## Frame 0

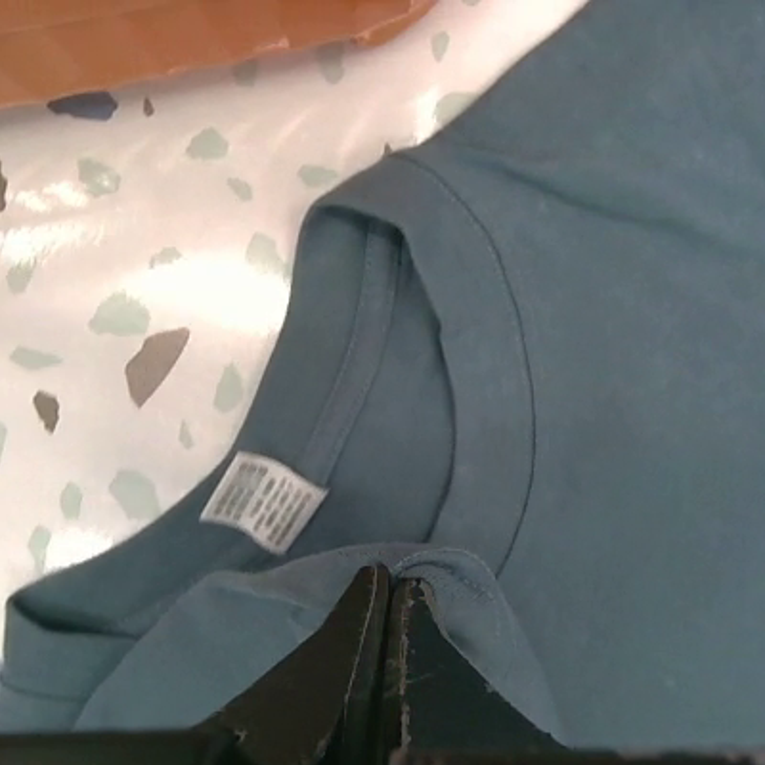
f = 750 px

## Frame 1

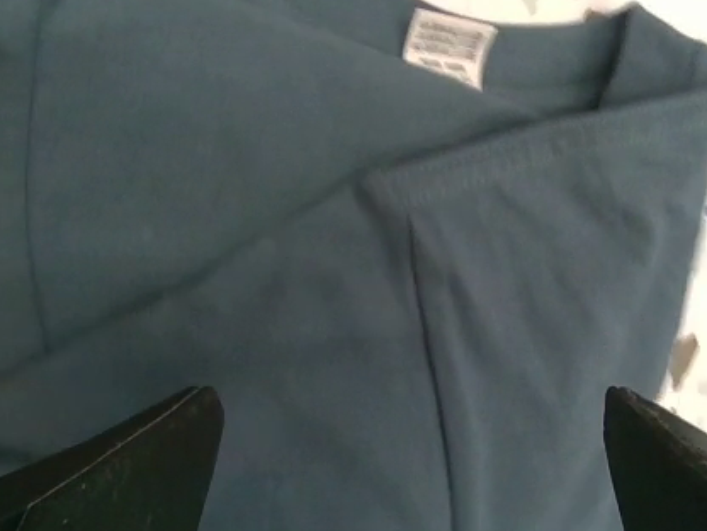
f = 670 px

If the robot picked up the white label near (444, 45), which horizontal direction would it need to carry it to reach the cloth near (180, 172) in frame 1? left
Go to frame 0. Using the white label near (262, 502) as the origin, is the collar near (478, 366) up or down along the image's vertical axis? up
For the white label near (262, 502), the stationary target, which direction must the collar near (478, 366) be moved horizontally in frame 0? left
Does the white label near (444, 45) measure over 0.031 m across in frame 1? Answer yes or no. no
